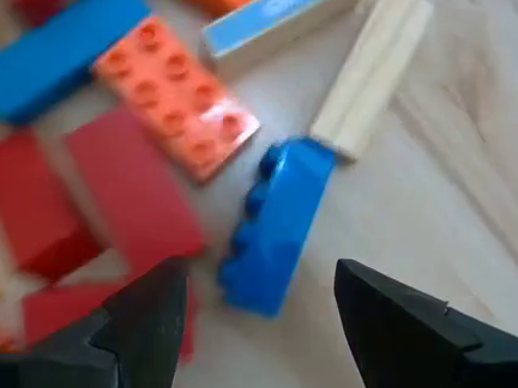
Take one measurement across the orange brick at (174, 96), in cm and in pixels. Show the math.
Real span ≈ 6.3 cm
Edge pixels: (121, 41), (230, 155)
Apparent span = √((230 − 121)² + (155 − 41)²) = 158 px
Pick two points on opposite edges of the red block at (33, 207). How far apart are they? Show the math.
Real span ≈ 2.7 cm
Edge pixels: (2, 227), (65, 189)
Apparent span = √((65 − 2)² + (227 − 189)²) = 74 px
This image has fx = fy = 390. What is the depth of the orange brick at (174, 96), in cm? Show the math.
Distance from the camera = focal length × real span ÷ apparent span = 390 × 6.3 ÷ 158 = 15.6 cm
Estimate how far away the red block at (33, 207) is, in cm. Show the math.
Distance from the camera = focal length × real span ÷ apparent span = 390 × 2.7 ÷ 74 = 14.2 cm
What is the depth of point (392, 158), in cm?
17.8
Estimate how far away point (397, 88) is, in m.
0.180
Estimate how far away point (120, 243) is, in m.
0.140
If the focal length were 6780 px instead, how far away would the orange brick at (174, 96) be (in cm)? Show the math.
Distance from the camera = focal length × real span ÷ apparent span = 6780 × 6.3 ÷ 158 = 270.3 cm
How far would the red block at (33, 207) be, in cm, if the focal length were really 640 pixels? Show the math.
Distance from the camera = focal length × real span ÷ apparent span = 640 × 2.7 ÷ 74 = 23.4 cm
